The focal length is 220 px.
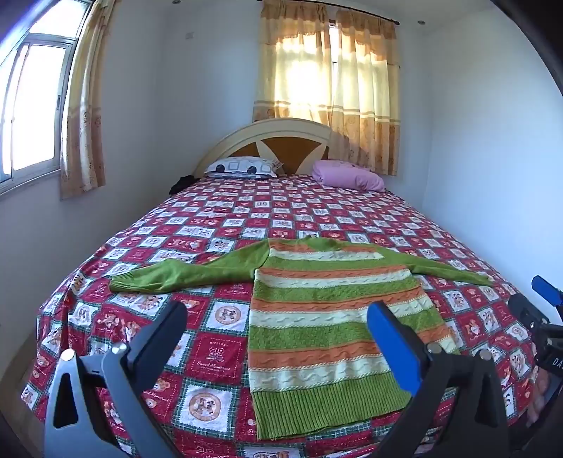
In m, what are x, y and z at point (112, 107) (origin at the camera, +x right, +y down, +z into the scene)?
(-1.289, -1.053, 1.095)

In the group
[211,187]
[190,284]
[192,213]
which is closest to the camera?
[190,284]

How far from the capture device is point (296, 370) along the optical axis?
28.9 cm

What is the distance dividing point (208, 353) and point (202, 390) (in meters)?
0.067

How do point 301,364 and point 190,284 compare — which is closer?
point 301,364

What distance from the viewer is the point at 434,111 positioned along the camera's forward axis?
1638 millimetres

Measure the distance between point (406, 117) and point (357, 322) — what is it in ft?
7.743

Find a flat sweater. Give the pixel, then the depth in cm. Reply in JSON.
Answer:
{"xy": [317, 310], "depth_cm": 41.0}

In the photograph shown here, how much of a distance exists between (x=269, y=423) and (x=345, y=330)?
0.215 metres

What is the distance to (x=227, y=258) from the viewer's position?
1.892ft

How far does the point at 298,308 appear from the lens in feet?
1.360

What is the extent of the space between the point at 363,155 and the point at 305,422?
7.039 feet

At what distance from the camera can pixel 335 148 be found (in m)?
1.880

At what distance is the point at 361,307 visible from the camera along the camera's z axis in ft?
1.339

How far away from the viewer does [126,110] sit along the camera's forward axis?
127.6 centimetres

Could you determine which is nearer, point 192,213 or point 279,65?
point 192,213

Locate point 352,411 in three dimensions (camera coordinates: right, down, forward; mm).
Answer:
(110, 244, 220)

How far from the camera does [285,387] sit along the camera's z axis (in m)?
0.260
